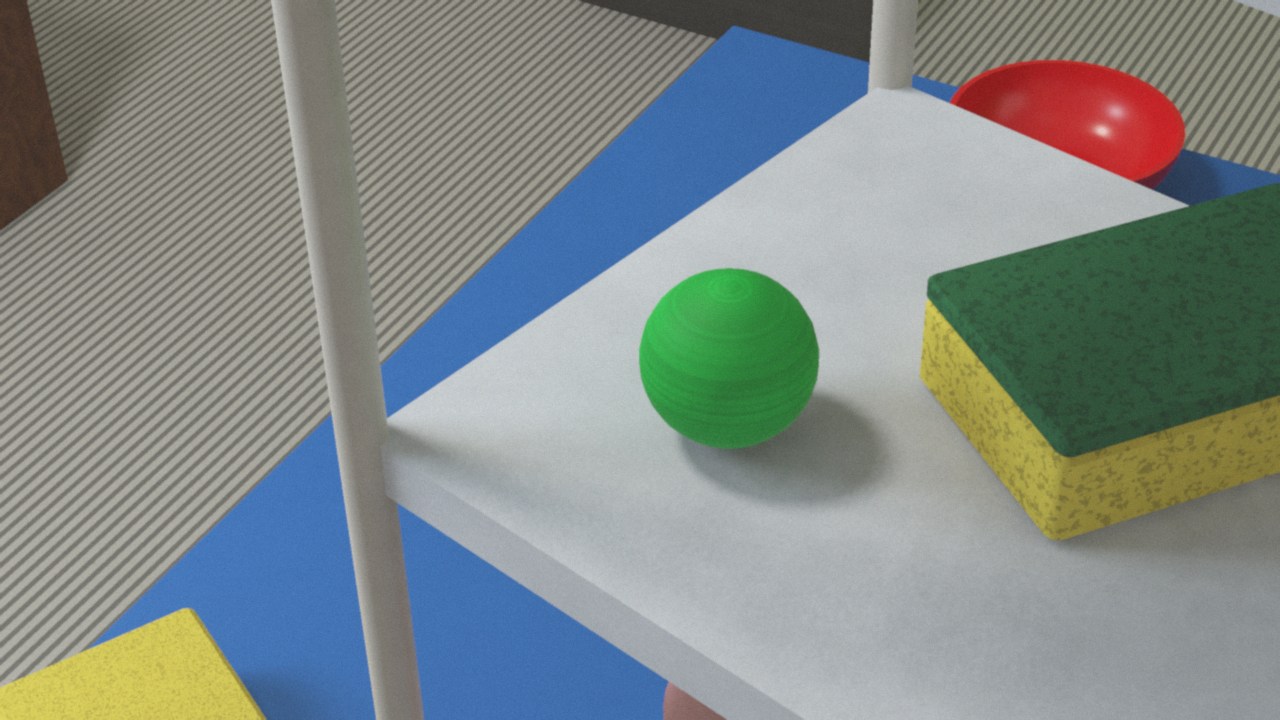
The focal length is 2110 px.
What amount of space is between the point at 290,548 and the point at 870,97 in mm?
310

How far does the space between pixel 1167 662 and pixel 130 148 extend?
1.912 metres

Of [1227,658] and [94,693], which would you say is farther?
[94,693]

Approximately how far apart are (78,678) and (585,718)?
17.3 centimetres

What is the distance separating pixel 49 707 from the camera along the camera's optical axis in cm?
70.1

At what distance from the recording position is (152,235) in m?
2.107

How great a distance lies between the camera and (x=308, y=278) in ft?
6.716

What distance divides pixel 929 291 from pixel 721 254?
8.0 cm

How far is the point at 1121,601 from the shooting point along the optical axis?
46.8 centimetres

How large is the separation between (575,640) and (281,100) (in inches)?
63.59

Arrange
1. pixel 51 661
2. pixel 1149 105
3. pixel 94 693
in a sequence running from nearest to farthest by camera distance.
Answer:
pixel 94 693, pixel 1149 105, pixel 51 661

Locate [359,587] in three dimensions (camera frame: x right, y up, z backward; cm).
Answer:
(-7.2, -5.8, -54.3)

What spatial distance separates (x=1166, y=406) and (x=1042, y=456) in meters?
0.029

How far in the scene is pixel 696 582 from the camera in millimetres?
474

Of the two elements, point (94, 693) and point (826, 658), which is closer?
point (826, 658)

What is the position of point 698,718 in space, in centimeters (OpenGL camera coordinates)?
(1.6, -9.6, -56.7)

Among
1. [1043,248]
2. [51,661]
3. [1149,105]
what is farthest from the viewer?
[51,661]

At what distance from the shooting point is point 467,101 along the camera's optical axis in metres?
2.287

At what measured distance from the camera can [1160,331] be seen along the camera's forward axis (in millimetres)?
489

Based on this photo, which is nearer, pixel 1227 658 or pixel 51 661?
pixel 1227 658

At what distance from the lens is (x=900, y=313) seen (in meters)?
0.548

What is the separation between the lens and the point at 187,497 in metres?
1.810

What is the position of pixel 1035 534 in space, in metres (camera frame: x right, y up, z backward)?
(0.091, -0.040, -0.484)
